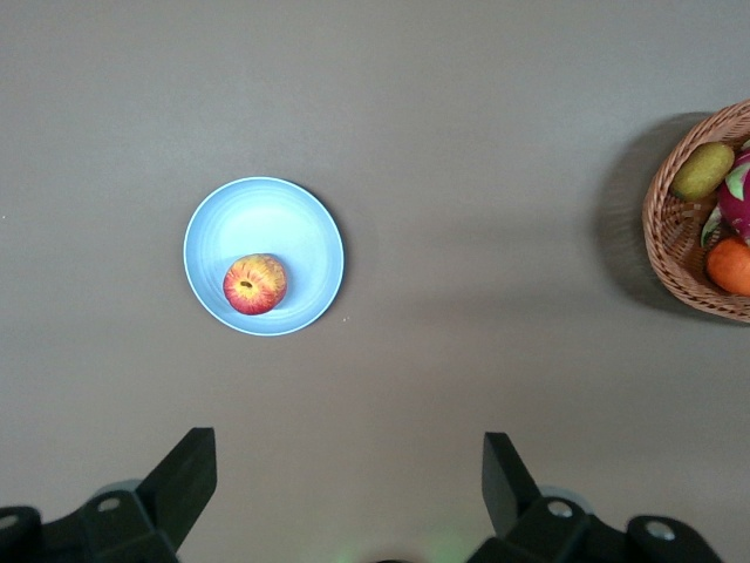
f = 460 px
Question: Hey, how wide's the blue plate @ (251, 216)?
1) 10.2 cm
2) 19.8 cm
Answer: 2

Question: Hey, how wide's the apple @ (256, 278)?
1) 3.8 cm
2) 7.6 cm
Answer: 2

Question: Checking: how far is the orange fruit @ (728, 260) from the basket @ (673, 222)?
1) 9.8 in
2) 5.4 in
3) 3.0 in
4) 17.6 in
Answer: 3

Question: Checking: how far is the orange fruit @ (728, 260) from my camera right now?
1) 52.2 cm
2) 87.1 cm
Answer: 1

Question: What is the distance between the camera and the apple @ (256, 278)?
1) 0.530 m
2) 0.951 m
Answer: 1

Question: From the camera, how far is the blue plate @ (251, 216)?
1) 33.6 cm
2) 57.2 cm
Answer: 2

